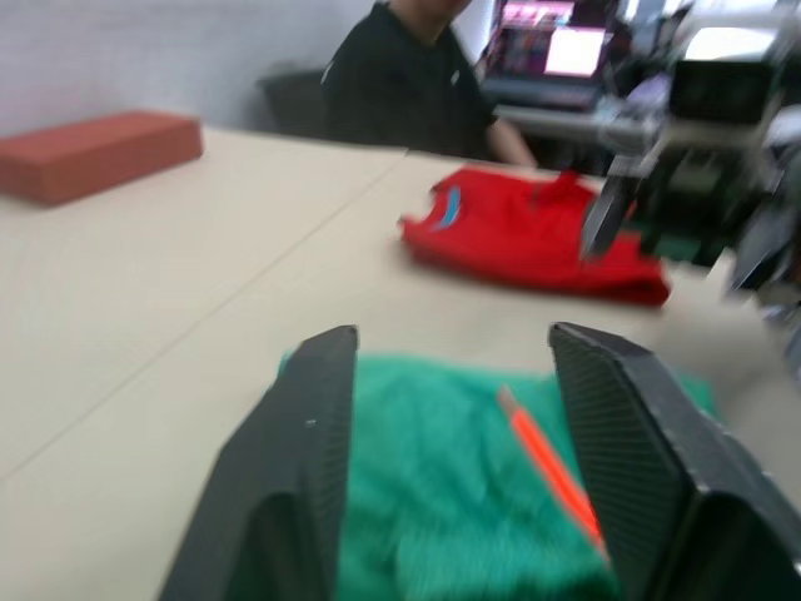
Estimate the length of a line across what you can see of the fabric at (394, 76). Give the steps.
Actual size ≈ 31.0 cm
Edges: (328, 68), (478, 88)
Size in the image = √((478 − 328)² + (88 − 68)²) = 151 px
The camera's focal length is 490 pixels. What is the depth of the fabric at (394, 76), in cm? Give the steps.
Depth = focal length × actual size / size in the image = 490 × 31.0 / 151 = 100.6 cm
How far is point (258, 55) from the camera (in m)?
0.864
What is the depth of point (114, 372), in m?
0.299
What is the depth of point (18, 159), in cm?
50.8
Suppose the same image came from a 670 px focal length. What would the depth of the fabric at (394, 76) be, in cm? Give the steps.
Depth = focal length × actual size / size in the image = 670 × 31.0 / 151 = 137.5 cm
